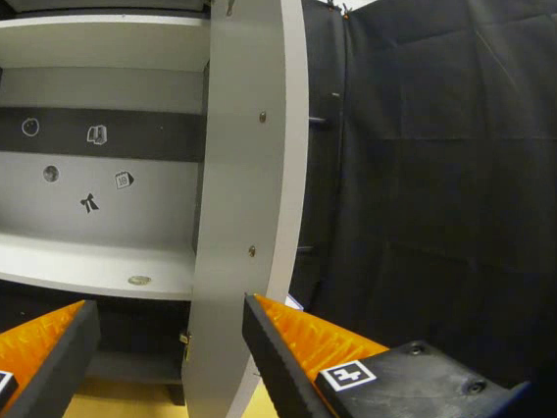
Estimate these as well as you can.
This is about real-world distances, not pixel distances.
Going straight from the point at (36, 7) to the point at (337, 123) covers 105.9 centimeters.
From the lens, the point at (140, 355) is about 53.3 centimeters away.
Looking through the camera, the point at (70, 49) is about 41.0 centimeters away.
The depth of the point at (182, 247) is 69.3 centimeters.
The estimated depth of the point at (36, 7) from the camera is 41.9 centimeters.
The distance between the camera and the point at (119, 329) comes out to 59.2 centimeters.
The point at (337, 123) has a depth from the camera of 113.2 centimeters.
